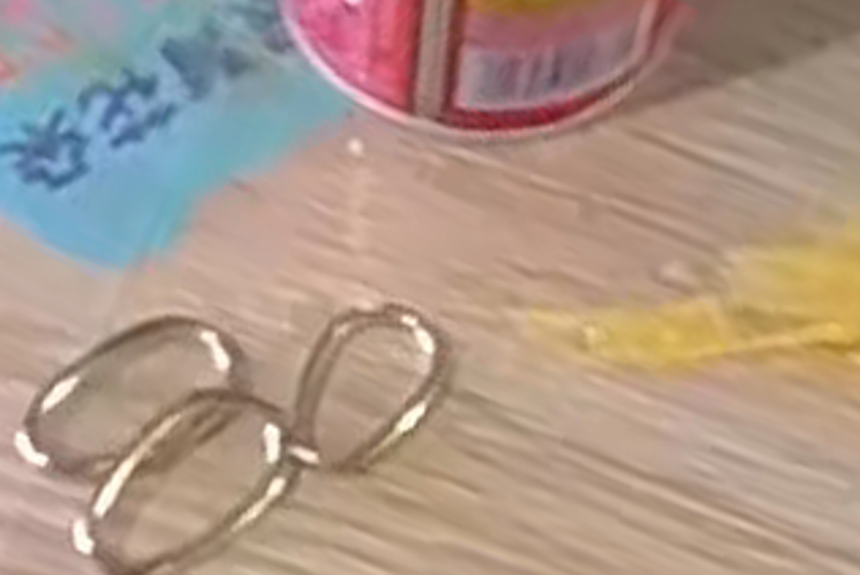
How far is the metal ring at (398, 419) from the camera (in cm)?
30.7
